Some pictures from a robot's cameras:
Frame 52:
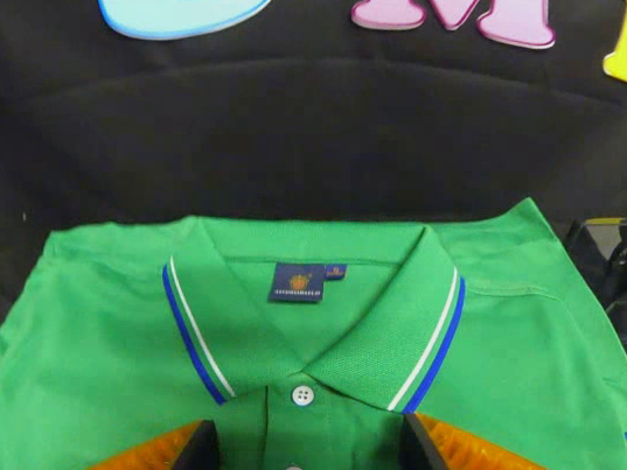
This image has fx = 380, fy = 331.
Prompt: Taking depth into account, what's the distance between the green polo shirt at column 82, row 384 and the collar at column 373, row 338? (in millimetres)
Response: 152 mm

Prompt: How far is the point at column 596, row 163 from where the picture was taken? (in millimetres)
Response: 711 mm

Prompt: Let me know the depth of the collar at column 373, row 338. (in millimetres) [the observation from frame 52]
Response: 173 mm

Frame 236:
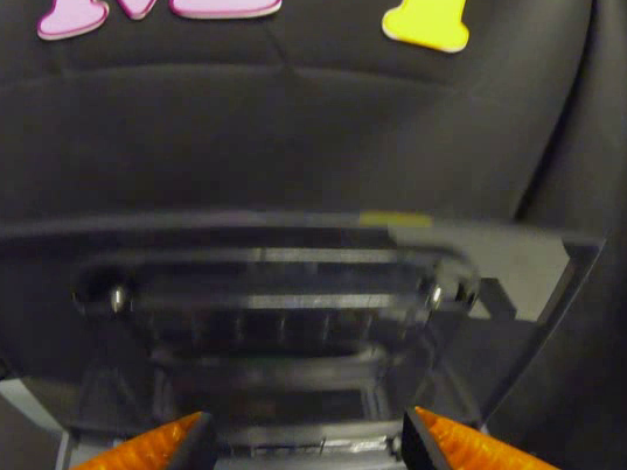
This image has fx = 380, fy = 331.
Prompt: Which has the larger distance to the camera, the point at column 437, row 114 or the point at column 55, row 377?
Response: the point at column 437, row 114

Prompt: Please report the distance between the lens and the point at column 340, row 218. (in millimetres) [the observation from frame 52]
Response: 813 mm

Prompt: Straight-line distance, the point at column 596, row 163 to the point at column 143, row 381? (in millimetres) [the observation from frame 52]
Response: 974 mm

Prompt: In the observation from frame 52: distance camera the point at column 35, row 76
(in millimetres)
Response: 483 mm

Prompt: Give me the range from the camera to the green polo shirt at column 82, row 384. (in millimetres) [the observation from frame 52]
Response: 156 mm

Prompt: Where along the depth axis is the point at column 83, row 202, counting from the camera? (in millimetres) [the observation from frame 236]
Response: 585 mm

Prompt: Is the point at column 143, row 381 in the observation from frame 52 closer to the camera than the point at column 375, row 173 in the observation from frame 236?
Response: yes

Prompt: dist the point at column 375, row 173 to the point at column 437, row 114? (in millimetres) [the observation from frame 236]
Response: 166 mm

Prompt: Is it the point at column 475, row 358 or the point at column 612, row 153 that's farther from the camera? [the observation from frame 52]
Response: the point at column 612, row 153

